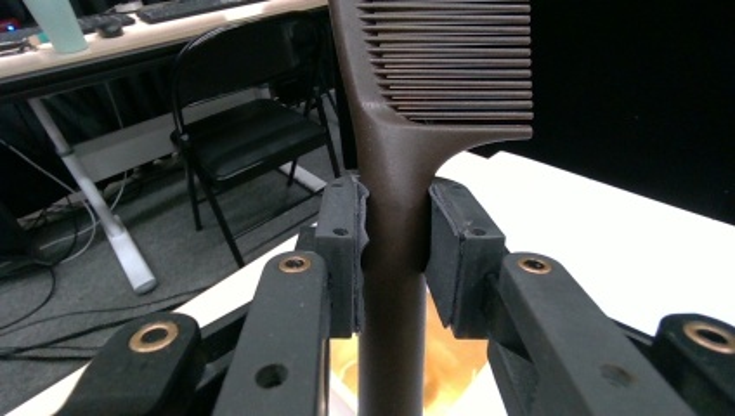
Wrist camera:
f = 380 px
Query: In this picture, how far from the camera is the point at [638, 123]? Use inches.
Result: The depth is 35 inches.
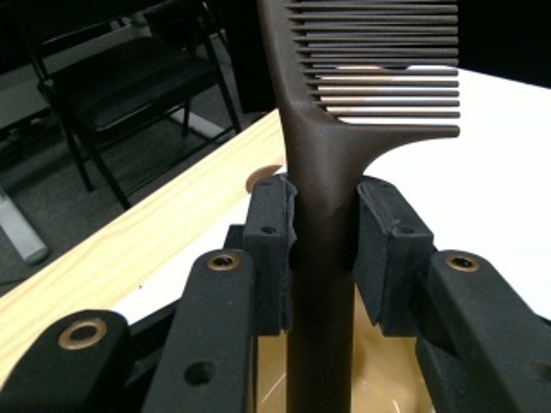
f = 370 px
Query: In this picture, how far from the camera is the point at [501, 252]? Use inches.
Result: The depth is 9 inches.
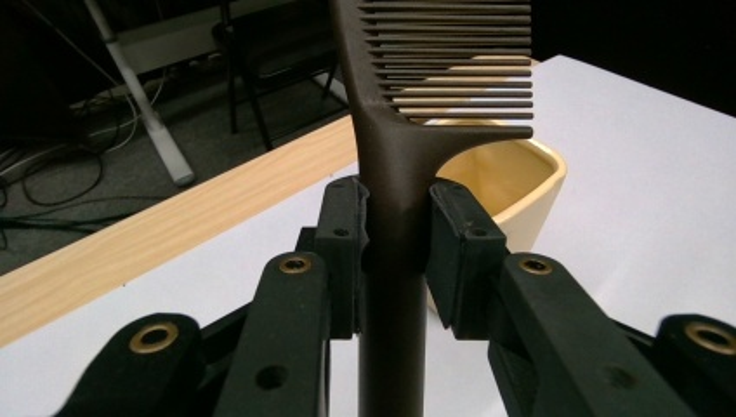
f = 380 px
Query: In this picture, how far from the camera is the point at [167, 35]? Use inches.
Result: The depth is 53 inches.
